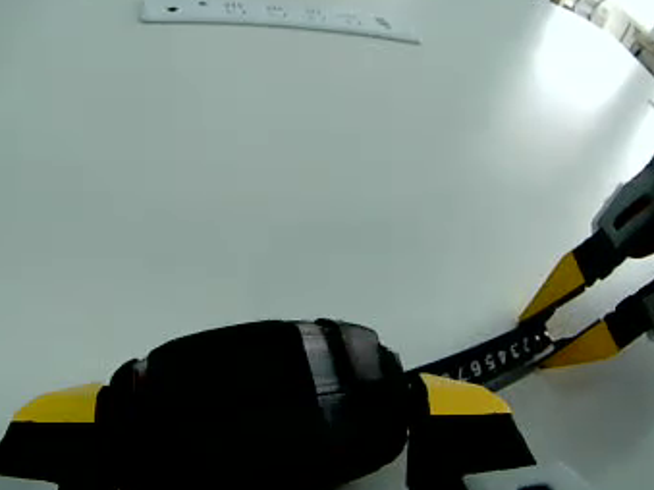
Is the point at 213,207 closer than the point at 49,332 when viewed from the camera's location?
No

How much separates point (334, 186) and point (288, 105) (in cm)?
7.3

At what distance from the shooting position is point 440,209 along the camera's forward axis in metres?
0.25

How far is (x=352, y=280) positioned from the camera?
0.657 feet

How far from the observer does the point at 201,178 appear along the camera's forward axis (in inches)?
8.15

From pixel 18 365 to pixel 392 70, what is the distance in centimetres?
34.5

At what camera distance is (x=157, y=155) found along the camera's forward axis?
0.21m

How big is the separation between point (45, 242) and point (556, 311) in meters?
0.29

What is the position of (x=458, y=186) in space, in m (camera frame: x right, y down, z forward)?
(0.090, -0.038, 0.267)

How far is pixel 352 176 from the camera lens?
24.1 centimetres

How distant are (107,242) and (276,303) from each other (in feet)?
0.28

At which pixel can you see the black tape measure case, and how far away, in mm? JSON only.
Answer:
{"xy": [249, 409], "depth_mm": 83}

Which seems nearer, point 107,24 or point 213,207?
point 213,207

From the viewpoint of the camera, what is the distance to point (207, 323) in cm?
16.6

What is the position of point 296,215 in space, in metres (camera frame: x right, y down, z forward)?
(-0.016, -0.016, 0.213)

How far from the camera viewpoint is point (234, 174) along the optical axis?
0.21 metres

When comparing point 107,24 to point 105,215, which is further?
point 107,24

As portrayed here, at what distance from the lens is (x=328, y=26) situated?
35.0 cm
